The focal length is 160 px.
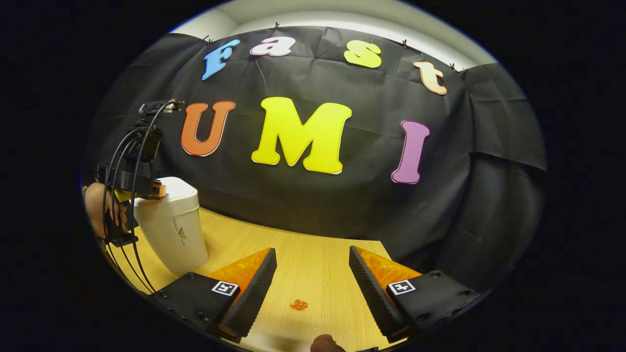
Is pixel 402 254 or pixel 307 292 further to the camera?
pixel 402 254

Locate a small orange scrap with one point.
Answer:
(299, 304)

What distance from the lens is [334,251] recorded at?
602 mm

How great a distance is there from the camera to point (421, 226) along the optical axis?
62.9cm

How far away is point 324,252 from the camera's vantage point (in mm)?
584

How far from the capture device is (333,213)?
65.1 cm

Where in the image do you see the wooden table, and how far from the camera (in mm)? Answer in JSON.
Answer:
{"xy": [313, 245], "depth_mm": 628}

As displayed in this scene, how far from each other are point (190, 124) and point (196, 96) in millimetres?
203

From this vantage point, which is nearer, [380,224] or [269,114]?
[269,114]

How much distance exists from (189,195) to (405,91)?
0.97 meters

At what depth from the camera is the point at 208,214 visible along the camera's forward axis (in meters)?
0.67

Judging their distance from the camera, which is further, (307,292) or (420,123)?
(420,123)

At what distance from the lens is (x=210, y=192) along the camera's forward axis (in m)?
0.64

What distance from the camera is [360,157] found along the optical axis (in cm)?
57.9

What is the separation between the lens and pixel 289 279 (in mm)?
405

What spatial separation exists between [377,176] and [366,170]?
5.8 centimetres

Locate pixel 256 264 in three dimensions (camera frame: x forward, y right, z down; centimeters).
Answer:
(10.6, -4.8, 7.9)

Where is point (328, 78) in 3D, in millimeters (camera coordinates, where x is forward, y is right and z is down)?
(546, 65, -506)

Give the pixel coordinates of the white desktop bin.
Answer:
[170,229]

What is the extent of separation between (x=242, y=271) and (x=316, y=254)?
0.54 meters
